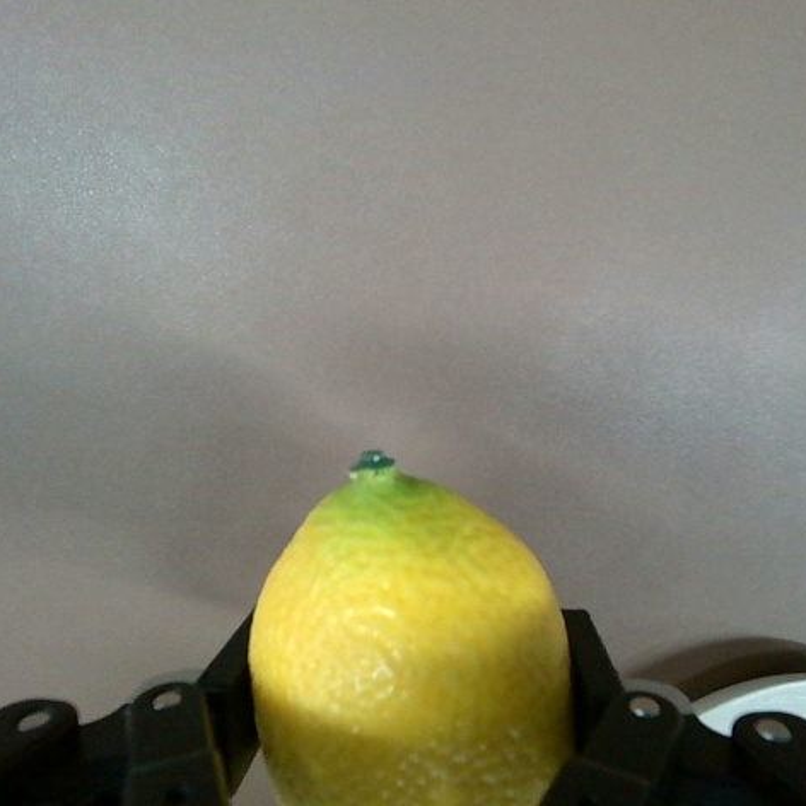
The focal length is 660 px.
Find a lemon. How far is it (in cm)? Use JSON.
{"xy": [408, 656], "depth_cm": 10.5}
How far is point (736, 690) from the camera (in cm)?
25.3
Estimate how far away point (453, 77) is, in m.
0.216
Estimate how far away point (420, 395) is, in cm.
23.2
